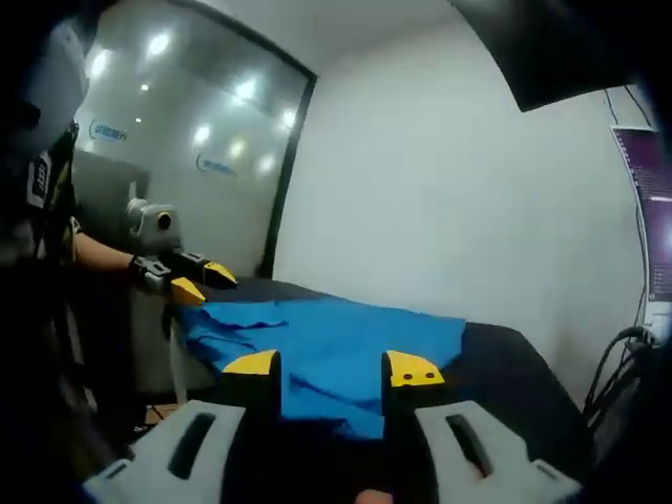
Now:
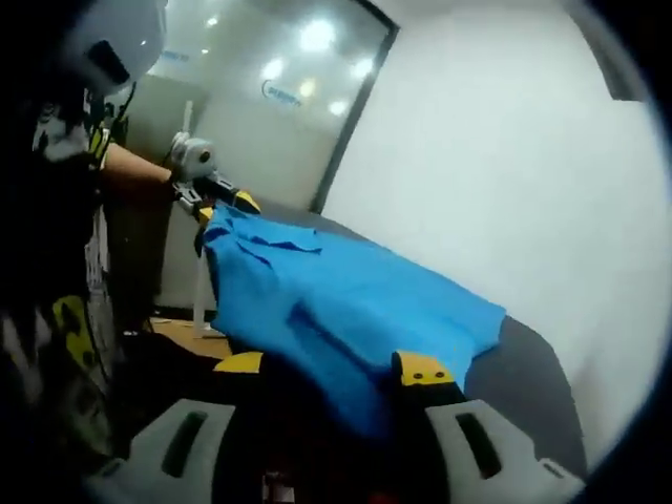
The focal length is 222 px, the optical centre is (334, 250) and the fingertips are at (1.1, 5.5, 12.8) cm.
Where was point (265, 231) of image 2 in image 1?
[237, 315]
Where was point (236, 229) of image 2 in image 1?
[213, 316]
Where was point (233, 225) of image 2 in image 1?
[205, 313]
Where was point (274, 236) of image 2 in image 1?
[246, 319]
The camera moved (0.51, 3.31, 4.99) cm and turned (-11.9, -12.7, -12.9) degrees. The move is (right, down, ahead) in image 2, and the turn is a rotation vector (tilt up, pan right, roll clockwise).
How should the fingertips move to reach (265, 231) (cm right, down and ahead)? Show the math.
Match in image 1: (237, 315)
Lens distortion: too large to triangulate
Depth ≈ 34.3 cm
Right of the camera ≈ -11.1 cm
Down from the camera ≈ -3.1 cm
From the fingertips = (right, down, depth) − fingertips = (-11.1, -3.1, 34.3) − (1.1, 5.5, 12.8) = (-12.2, -8.6, 21.5) cm
Between the fingers? no
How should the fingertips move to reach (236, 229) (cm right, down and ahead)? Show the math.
Match in image 1: (213, 316)
Lens distortion: too large to triangulate
Depth ≈ 30.7 cm
Right of the camera ≈ -14.5 cm
Down from the camera ≈ -3.1 cm
From the fingertips = (right, down, depth) − fingertips = (-14.5, -3.1, 30.7) − (1.1, 5.5, 12.8) = (-15.6, -8.6, 17.9) cm
Between the fingers? no
